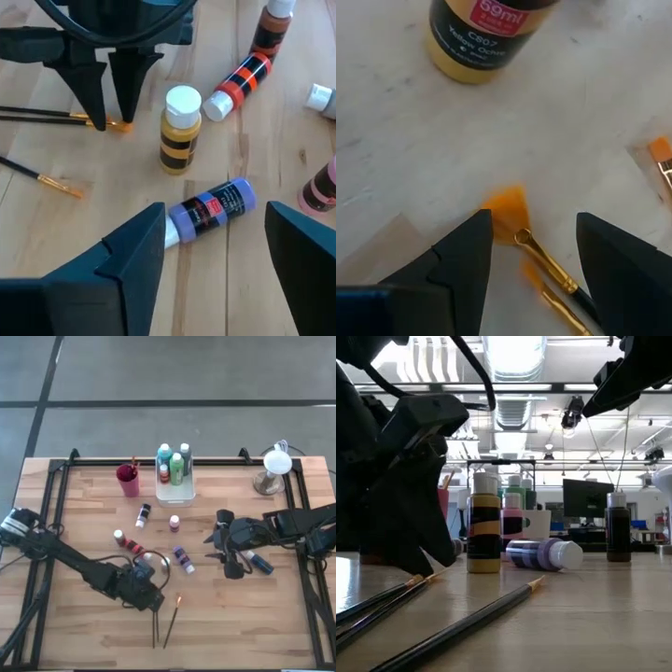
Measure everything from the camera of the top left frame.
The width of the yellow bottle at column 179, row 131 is 3.1 centimeters.
